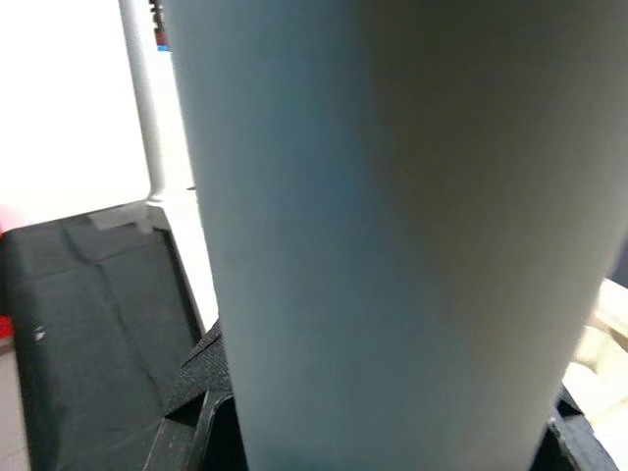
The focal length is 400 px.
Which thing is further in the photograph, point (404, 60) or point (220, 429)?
point (220, 429)

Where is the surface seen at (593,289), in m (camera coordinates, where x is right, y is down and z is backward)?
(0.038, 0.008, -0.054)

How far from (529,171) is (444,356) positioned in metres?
0.025

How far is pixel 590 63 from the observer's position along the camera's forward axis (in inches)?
1.55

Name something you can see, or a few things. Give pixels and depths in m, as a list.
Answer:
- leg (392, 226): 0.045 m

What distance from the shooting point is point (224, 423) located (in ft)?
0.216

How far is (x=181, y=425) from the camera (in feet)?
0.212

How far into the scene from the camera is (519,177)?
0.043 meters

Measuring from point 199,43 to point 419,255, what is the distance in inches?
1.36

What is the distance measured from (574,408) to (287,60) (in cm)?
7.2

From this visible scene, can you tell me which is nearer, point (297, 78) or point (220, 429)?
point (297, 78)

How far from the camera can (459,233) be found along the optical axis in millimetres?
45

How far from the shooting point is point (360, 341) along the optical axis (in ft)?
0.170

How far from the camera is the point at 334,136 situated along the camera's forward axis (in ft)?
0.140

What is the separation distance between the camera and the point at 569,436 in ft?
0.212

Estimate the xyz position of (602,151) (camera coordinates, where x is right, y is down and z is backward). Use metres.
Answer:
(0.032, -0.009, -0.044)
